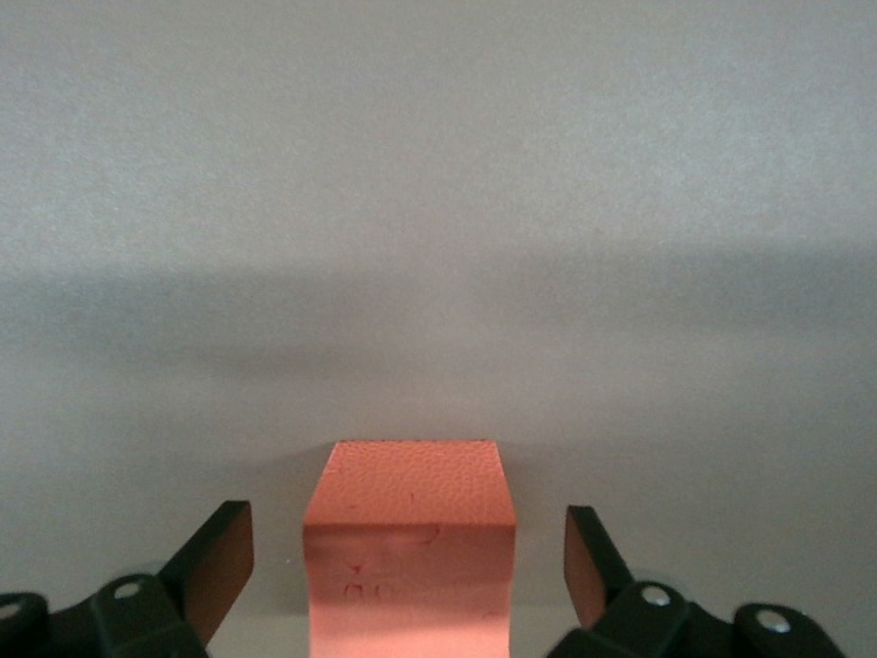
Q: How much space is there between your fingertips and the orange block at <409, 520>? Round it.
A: 2 cm.
